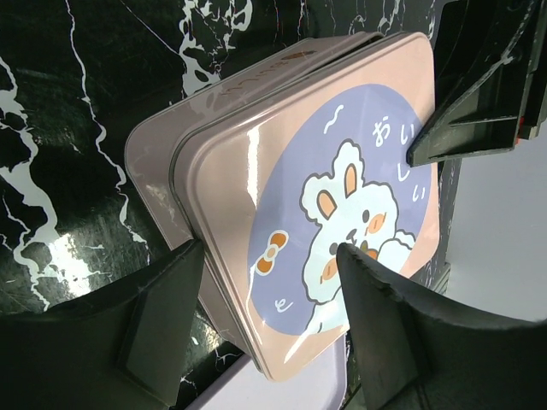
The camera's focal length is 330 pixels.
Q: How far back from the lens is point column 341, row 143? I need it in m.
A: The depth is 0.178 meters.
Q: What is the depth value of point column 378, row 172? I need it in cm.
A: It's about 20.6 centimeters away.
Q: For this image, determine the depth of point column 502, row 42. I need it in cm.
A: The camera is 20.6 centimeters from point column 502, row 42.
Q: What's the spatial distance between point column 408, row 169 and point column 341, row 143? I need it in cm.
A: approx 7.4 centimeters
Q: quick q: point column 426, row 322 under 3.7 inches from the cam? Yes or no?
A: yes
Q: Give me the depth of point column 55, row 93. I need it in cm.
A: That's 14.0 centimeters.
